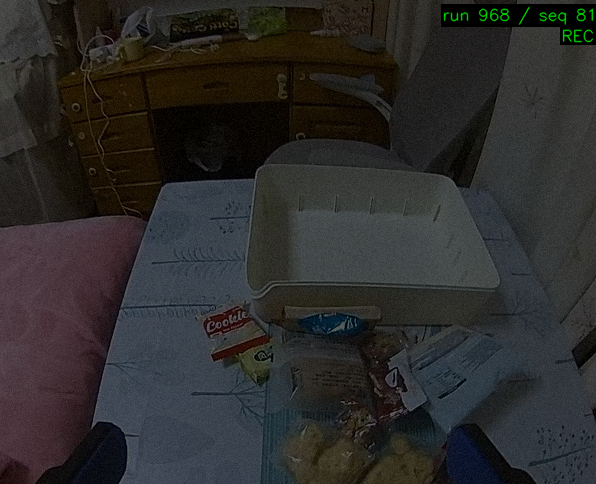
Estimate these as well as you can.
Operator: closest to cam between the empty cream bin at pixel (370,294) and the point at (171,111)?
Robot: The empty cream bin at pixel (370,294)
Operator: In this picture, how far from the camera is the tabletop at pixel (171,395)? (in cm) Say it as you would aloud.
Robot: Forty-one centimetres
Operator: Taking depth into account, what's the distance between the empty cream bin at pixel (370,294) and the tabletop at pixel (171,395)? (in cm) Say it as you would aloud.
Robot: Twenty-six centimetres
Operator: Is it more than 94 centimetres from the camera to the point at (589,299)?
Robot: No
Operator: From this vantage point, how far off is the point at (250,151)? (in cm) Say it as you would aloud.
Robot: One hundred eighty-nine centimetres
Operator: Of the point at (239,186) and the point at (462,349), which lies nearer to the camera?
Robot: The point at (462,349)
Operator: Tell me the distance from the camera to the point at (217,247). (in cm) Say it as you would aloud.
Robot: Fifty-nine centimetres
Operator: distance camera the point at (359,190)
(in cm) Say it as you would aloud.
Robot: Sixty-three centimetres
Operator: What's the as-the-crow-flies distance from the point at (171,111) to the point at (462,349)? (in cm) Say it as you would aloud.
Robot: One hundred forty-six centimetres
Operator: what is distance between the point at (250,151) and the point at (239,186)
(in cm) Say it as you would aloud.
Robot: One hundred twenty-three centimetres
